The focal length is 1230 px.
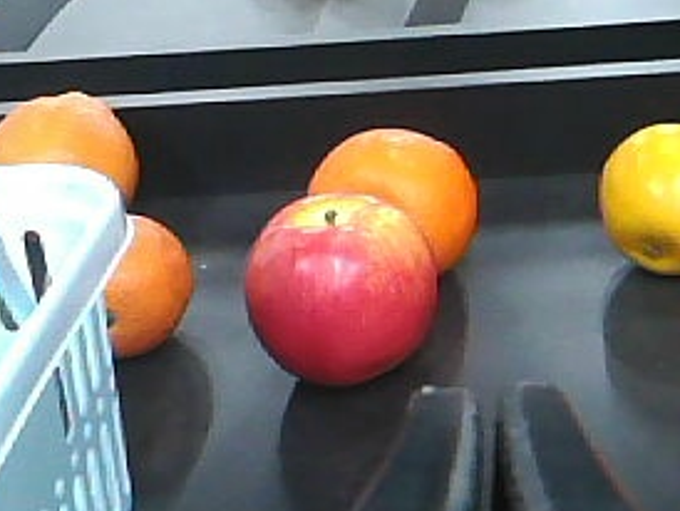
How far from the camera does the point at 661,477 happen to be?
0.53 m

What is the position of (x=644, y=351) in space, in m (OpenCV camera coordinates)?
(0.153, 0.049, 0.619)

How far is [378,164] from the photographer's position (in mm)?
683

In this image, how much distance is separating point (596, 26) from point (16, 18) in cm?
60.3

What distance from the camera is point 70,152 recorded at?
772mm

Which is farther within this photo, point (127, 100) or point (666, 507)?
point (127, 100)

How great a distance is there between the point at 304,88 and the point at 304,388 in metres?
0.27

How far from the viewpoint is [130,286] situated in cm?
65.2

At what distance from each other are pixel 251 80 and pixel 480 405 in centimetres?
82.8

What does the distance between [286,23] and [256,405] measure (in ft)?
2.03

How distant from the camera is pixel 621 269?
0.70m

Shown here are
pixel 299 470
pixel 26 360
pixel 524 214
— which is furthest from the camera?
pixel 524 214

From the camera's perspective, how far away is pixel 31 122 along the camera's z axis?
788 mm

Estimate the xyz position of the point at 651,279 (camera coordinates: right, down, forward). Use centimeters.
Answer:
(17.3, 1.4, 68.0)

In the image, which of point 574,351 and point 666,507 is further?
point 574,351

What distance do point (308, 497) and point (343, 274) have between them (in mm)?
103

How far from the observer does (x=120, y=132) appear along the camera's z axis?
801mm

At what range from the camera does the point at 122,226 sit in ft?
1.59

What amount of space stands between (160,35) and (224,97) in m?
0.38

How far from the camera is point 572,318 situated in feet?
2.15

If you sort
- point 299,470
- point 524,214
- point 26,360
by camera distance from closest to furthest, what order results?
point 26,360 → point 299,470 → point 524,214

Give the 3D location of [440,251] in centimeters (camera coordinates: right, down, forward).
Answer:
(5.4, -0.2, 67.3)

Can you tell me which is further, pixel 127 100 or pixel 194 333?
pixel 127 100
